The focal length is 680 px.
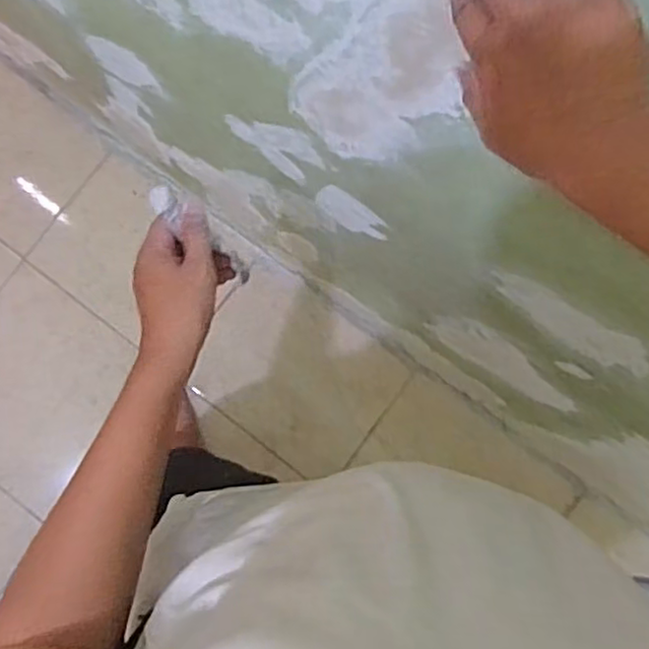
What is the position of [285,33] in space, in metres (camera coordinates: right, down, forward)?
(-0.043, -0.291, 0.675)

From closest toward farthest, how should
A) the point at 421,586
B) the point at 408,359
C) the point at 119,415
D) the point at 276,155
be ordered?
the point at 421,586
the point at 119,415
the point at 276,155
the point at 408,359

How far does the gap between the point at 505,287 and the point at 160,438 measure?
0.566m

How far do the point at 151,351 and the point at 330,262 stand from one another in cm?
79.6

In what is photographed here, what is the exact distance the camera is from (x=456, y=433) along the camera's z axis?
151.3cm

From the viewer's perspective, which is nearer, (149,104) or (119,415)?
(119,415)

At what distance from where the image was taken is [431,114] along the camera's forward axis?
0.650 metres

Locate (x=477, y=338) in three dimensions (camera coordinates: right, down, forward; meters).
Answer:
(0.233, 0.020, 1.165)

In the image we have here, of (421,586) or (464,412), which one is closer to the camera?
(421,586)

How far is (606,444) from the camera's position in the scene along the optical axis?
4.043 feet

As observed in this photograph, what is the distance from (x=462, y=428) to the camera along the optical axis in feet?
4.965

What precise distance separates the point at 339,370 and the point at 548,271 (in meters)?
0.733

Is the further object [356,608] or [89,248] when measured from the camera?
[89,248]

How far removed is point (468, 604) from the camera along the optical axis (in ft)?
1.063

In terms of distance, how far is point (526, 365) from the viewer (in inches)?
45.01

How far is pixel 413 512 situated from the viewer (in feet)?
1.334

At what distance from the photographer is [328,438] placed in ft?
4.866

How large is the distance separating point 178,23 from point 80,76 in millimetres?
515

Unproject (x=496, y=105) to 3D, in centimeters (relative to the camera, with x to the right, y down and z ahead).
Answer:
(9.7, -13.0, 42.6)

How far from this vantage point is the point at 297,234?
125.0 centimetres

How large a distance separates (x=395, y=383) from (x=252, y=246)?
41.4cm

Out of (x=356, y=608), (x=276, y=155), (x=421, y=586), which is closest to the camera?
(x=356, y=608)

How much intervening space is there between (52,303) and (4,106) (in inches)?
21.79
